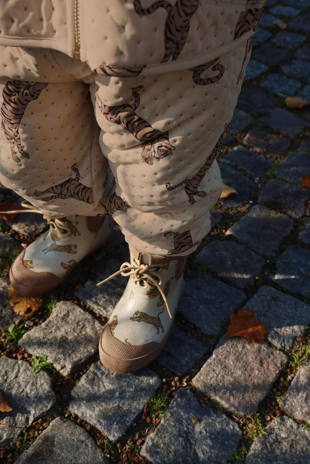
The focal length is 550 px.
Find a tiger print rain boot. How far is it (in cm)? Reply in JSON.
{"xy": [142, 311], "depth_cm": 58.5}
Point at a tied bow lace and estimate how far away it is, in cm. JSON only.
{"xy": [141, 276], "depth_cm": 56.6}
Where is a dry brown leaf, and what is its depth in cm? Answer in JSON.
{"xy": [246, 326], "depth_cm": 61.7}
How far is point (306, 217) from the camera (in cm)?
75.1
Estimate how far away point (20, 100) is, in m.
0.44
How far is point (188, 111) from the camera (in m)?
0.41
